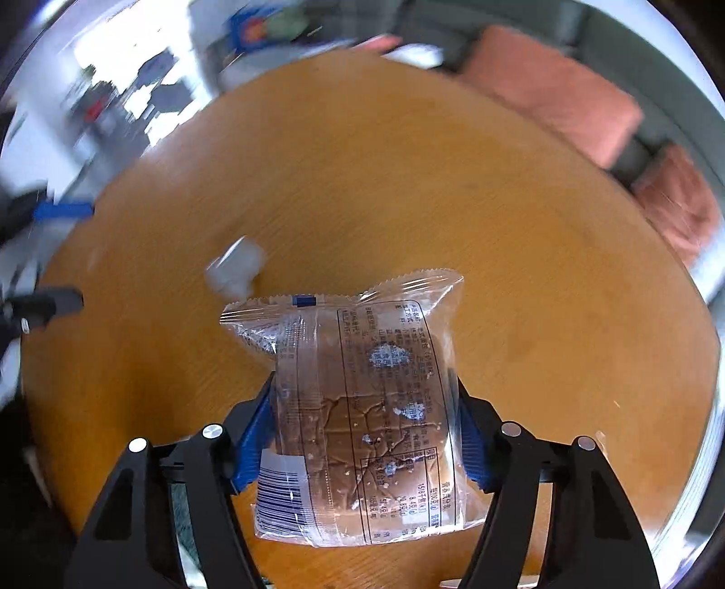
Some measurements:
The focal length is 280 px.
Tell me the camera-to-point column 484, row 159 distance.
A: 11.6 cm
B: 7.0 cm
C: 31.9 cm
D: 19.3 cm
D
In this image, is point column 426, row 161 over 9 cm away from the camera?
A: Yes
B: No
A
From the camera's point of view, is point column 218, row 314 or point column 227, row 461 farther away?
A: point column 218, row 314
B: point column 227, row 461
A
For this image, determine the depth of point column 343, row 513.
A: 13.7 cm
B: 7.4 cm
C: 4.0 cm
B
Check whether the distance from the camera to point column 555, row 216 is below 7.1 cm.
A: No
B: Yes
A
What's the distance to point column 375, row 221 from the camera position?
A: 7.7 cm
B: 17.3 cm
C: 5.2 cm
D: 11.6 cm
B
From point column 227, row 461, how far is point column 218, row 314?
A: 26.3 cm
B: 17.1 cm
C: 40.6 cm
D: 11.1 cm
D
